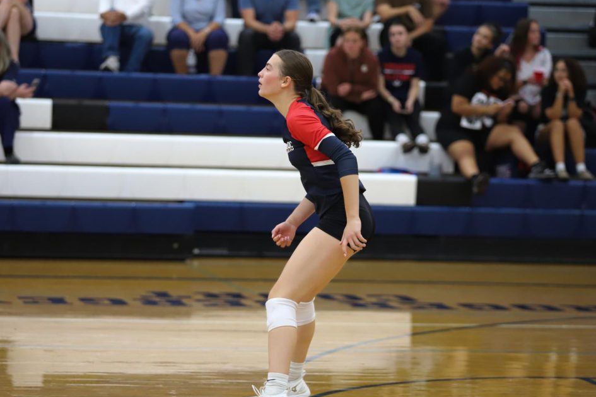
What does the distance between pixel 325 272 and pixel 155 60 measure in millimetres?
12496

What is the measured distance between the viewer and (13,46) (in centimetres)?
1792

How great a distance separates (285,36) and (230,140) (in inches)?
77.9

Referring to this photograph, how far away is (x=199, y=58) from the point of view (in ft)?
63.2

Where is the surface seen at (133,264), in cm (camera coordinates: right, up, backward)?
(-132, -53, -1547)

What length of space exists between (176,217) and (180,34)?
335 centimetres

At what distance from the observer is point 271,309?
7.16 m

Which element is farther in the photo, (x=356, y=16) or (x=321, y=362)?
(x=356, y=16)

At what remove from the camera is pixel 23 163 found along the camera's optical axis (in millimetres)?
16698

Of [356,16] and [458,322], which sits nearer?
[458,322]

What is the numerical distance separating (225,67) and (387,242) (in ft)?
11.5

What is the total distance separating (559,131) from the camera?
58.1 ft

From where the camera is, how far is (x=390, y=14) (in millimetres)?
19231

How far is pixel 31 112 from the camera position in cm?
1726

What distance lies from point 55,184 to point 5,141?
0.72 meters

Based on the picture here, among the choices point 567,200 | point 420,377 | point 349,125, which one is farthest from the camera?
point 567,200

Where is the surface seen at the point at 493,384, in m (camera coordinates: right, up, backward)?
(0.90, -0.85, -8.89)

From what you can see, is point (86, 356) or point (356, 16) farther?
point (356, 16)

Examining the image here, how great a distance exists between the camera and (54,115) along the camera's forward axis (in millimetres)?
17345

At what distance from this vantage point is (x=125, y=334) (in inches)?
410

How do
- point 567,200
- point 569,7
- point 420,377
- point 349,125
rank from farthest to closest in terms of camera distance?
point 569,7
point 567,200
point 420,377
point 349,125

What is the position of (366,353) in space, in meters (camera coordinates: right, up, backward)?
(0.35, -0.80, -10.01)

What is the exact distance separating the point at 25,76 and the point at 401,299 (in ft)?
19.1
